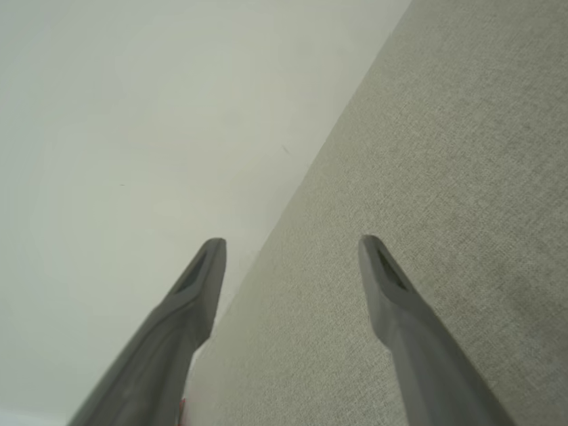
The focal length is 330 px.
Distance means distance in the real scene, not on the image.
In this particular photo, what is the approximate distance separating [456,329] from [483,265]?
3.3cm

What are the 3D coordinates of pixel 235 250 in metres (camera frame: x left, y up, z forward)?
(0.105, -0.084, 0.731)

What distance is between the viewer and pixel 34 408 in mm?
1043

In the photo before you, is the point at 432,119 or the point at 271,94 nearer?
the point at 432,119

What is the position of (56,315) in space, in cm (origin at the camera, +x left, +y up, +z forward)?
(56.5, -25.6, 82.1)

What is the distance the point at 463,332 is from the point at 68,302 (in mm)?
904

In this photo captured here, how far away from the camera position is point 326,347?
0.230 m

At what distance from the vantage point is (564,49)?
0.148 meters

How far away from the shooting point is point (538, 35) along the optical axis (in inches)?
6.47

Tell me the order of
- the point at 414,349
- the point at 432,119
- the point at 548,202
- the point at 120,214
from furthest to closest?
1. the point at 120,214
2. the point at 432,119
3. the point at 548,202
4. the point at 414,349

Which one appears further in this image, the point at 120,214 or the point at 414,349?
the point at 120,214

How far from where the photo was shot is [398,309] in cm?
7.5

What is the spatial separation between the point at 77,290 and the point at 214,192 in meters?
0.431

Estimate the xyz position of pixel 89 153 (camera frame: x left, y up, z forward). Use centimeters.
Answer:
(34.2, 10.4, 60.4)

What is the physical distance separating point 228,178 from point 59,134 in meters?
0.290

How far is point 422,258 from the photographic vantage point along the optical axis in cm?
18.0

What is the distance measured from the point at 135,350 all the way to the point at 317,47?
54.6 centimetres

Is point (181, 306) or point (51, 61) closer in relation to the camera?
point (181, 306)

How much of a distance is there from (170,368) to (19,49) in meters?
0.640

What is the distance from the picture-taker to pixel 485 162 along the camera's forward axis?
16.5cm

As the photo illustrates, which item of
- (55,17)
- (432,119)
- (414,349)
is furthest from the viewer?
(55,17)

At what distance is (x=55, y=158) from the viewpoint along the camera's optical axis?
0.608 metres

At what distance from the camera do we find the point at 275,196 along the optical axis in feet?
2.171
